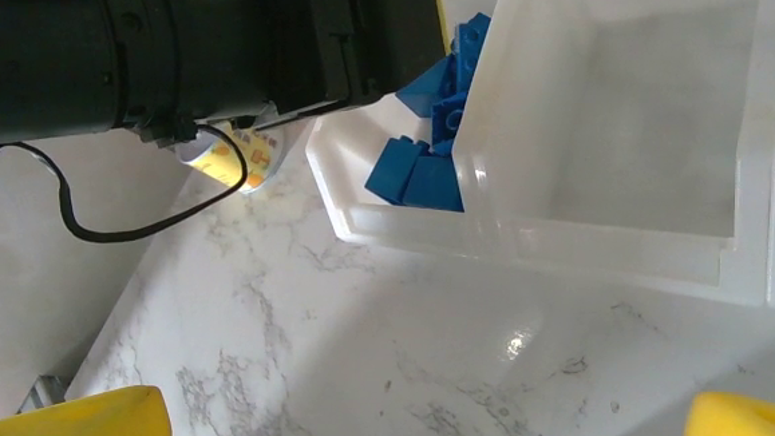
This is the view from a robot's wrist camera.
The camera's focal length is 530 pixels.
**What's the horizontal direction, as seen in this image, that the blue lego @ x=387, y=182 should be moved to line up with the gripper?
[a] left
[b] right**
b

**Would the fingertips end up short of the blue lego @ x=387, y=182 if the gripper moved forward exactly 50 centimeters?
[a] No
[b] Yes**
a

